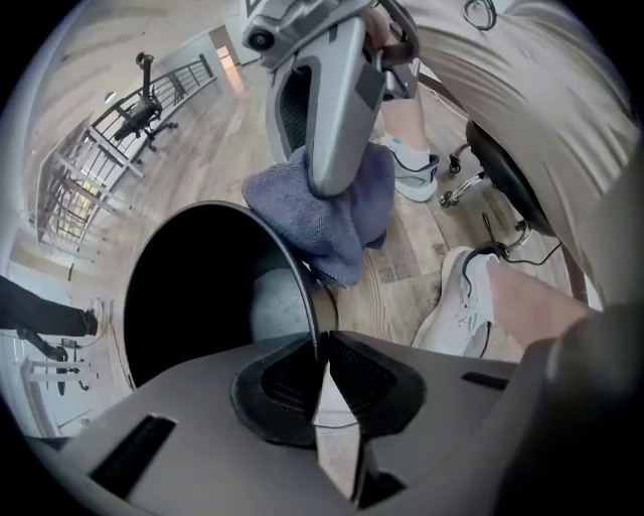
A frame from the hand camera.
Estimate the real-world distance between the point at (x=197, y=181) and the point at (x=368, y=305). Measure in cm. Reply in plain English. That's roughly 78.2 cm.
the depth at the point at (x=203, y=142)? Measure in cm. Reply in plain English. The camera is 62.3 cm from the point at (x=203, y=142).
how far past the point at (x=374, y=251) is the point at (x=197, y=181), depth-wise
Measure in cm. Reply in plain English. About 16.9 cm.
Does the point at (x=377, y=214) or the point at (x=368, y=305) sit farther from the camera? Reply in plain English. The farther one is the point at (x=368, y=305).
How far away does the point at (x=339, y=323) sit from the point where this was shot? Measure in cm. Reply in plain English. Close to 29.4 cm.
For this image, determine the depth of the point at (x=445, y=171). Measure in cm. Reply in plain English. It's roughly 37.8 cm from the lens.
